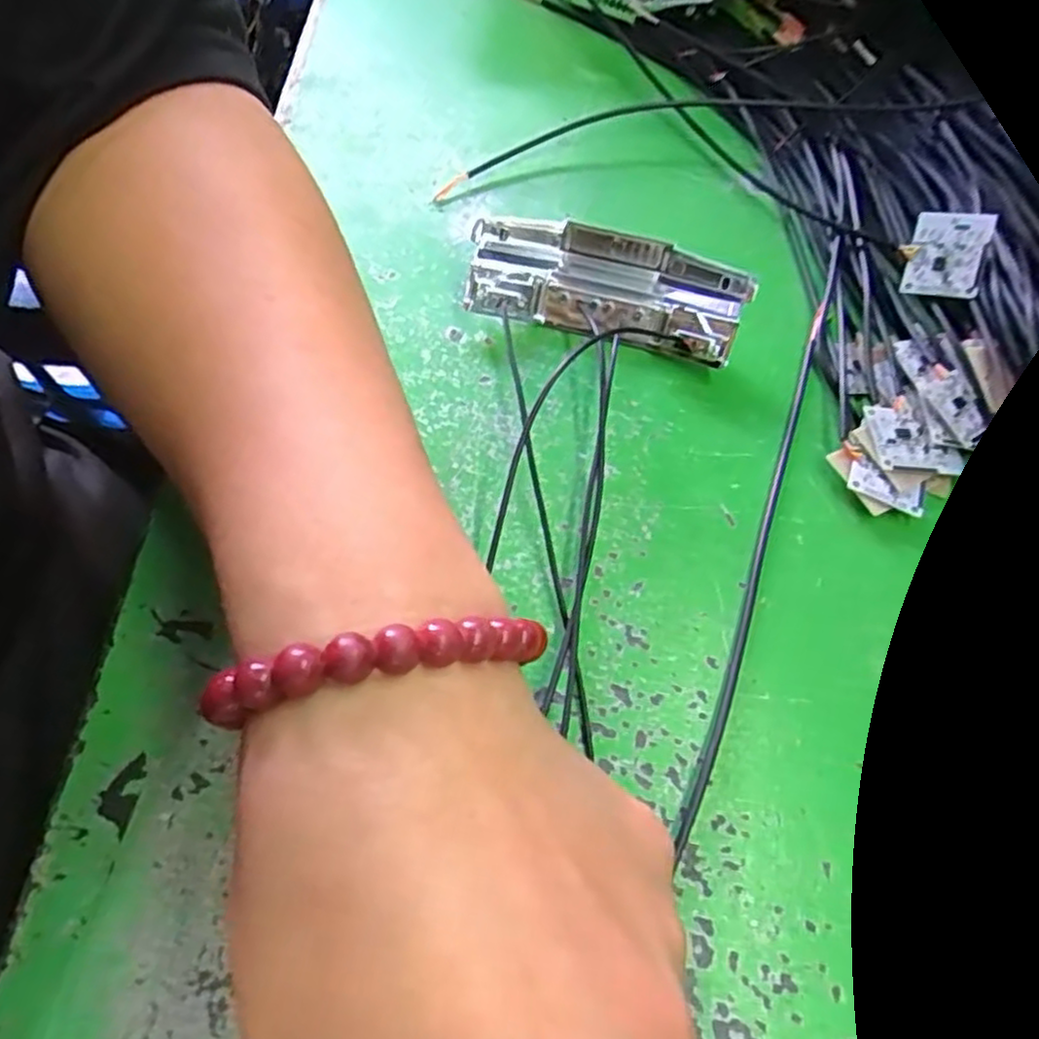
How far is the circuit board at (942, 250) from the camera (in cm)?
26.4
